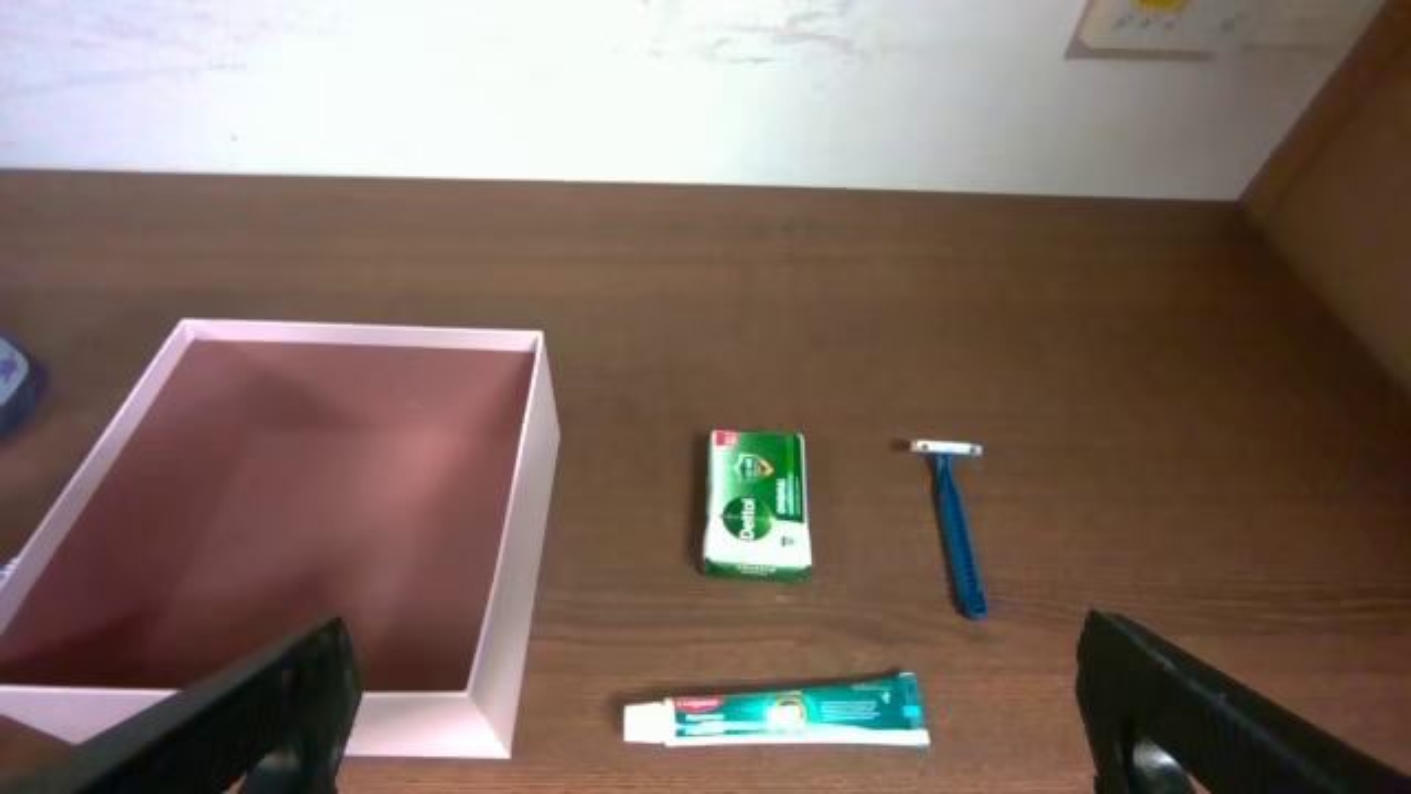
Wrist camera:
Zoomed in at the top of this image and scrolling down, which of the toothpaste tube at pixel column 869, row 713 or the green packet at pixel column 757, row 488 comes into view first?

the green packet

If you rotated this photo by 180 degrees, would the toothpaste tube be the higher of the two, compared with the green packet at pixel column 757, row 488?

yes

